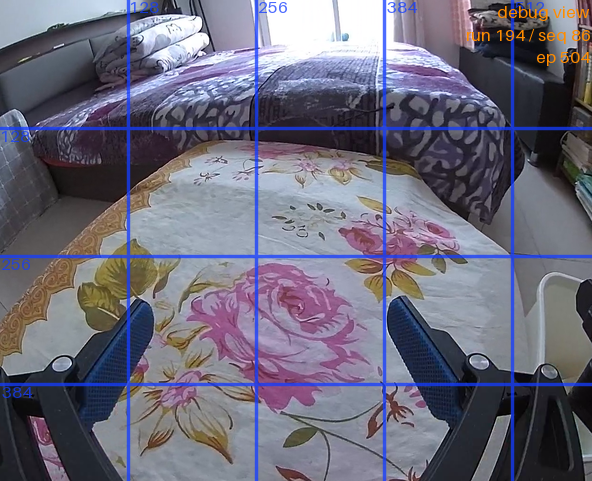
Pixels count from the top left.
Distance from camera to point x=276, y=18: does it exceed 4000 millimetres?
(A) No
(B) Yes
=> (A) No
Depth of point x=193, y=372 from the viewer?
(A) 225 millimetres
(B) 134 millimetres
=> (A) 225 millimetres
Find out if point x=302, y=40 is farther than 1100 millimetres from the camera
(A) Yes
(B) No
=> (A) Yes
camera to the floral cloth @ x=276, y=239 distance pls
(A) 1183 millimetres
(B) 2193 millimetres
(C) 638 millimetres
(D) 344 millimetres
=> (D) 344 millimetres
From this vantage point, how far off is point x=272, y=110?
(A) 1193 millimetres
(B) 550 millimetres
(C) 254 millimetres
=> (B) 550 millimetres
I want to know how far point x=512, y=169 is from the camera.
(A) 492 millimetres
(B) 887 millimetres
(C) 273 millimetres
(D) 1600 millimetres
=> (A) 492 millimetres
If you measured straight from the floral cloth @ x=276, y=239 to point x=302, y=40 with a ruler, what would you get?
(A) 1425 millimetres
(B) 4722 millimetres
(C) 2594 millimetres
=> (C) 2594 millimetres
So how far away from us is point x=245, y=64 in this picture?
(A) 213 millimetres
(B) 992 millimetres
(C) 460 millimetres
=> (B) 992 millimetres
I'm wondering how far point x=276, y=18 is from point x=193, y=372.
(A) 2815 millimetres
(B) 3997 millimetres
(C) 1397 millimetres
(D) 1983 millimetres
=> (A) 2815 millimetres
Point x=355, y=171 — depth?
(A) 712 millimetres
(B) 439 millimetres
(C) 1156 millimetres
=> (B) 439 millimetres
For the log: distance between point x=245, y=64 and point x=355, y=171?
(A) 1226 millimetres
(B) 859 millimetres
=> (B) 859 millimetres
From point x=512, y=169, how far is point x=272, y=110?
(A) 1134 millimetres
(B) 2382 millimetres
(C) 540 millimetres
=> (C) 540 millimetres
